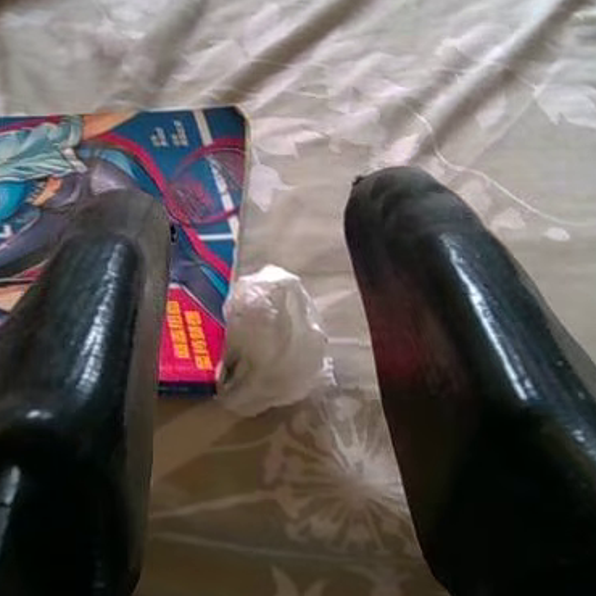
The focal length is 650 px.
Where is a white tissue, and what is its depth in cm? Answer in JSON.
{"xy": [276, 350], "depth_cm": 26.9}
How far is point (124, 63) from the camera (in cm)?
38.3
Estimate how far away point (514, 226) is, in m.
0.308
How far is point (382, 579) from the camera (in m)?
0.299
